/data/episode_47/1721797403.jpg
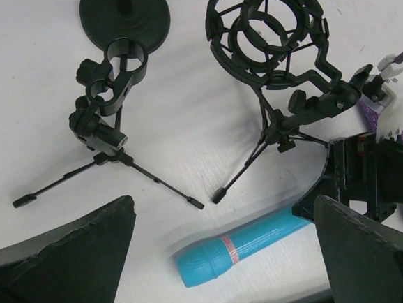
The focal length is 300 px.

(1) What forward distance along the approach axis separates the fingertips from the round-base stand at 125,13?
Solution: Around 11.8 inches.
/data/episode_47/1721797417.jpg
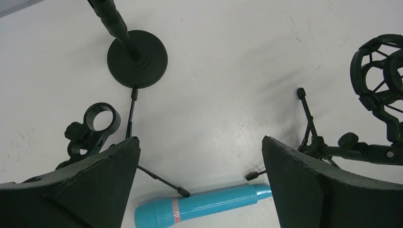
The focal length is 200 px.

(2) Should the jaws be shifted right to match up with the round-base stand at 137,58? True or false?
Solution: False.
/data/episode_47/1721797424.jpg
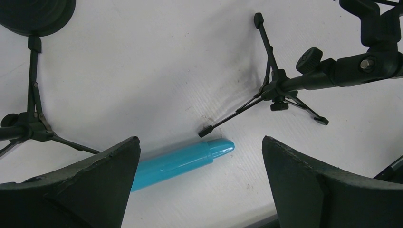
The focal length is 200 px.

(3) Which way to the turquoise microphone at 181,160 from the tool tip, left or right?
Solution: Left.
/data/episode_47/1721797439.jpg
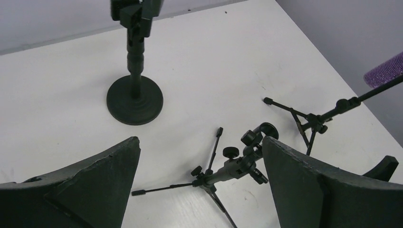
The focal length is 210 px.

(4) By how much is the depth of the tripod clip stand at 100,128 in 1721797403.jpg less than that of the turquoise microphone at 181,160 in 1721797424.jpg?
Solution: 3.4 inches.
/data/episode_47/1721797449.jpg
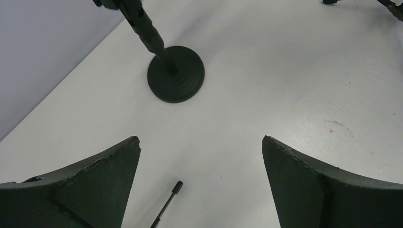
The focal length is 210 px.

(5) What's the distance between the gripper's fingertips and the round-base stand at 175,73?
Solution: Around 10.2 inches.
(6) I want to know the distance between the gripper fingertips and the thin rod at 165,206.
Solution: Around 8.9 inches.
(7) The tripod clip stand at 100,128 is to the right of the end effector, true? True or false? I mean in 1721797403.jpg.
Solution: False.
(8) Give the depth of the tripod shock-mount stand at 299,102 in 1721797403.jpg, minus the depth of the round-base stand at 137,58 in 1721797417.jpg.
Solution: -3.9 inches.
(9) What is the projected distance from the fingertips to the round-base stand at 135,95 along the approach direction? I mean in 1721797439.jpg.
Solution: Around 7.9 inches.
